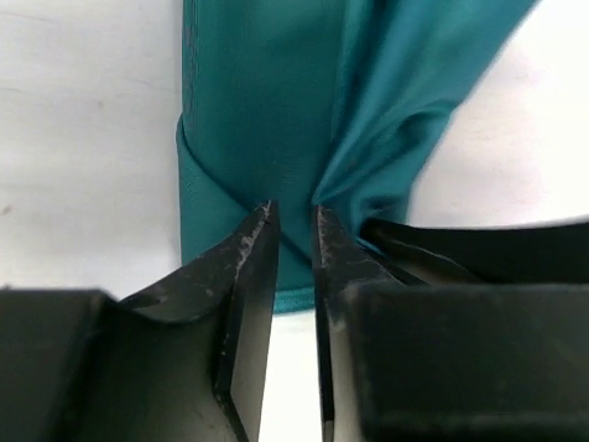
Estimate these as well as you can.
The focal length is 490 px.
Input: From the fingertips, how far forward (along the gripper axis) is the plain teal soft-cloth napkin near 283,45?
A) 5.1 centimeters
B) 8.8 centimeters
Output: A
Input: Relative to my fingertips, how far to the side is the plain teal soft-cloth napkin near 283,45 in centimeters?
Output: 0.4 centimeters to the left
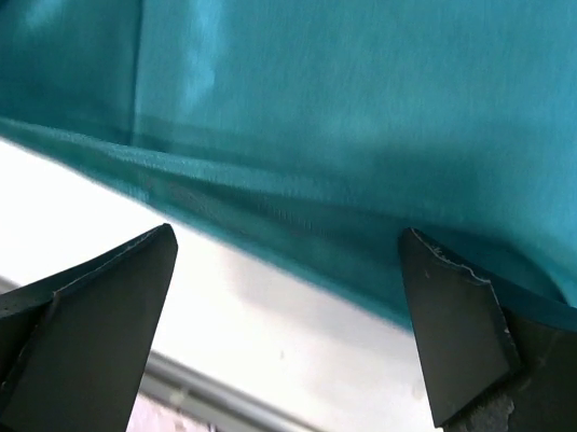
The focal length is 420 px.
Input: Relative to my fingertips, how far to the side is the metal rail near 176,385?
A) 7.3 centimeters to the right
B) 7.3 centimeters to the left
Output: B
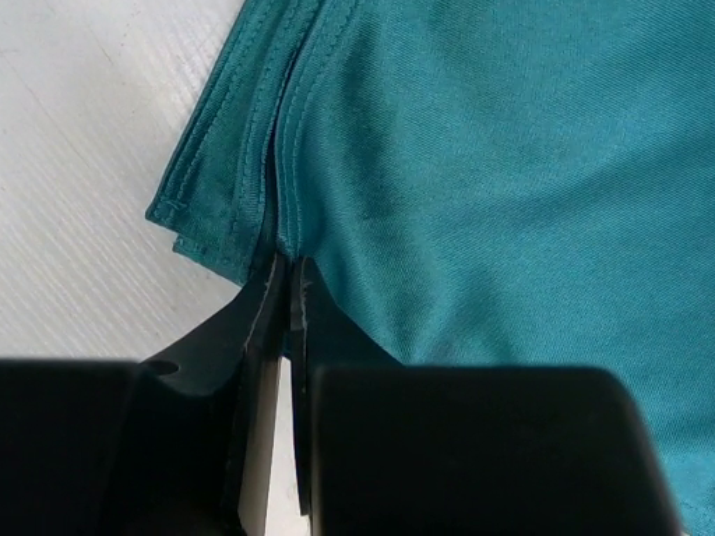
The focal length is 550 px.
Input: Relative to my fingertips, how far to the side is the napkin near 522,103?
A) 6.5 centimeters to the left
B) 6.5 centimeters to the right
Output: B
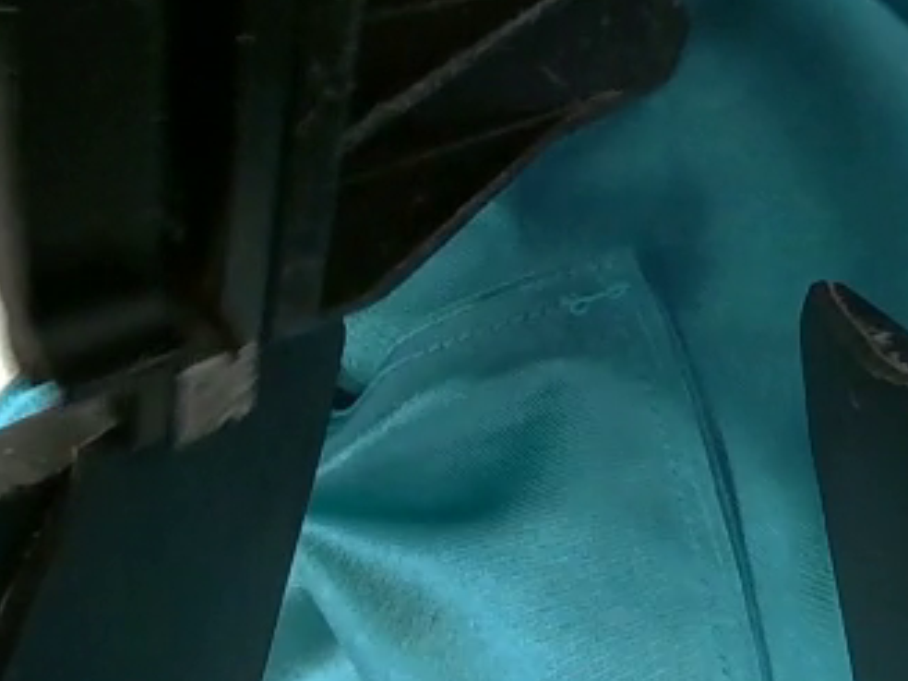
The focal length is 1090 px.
Input: Relative to my fingertips, how far to the side is the napkin near 557,668 in centimeters?
Output: 0.3 centimeters to the left
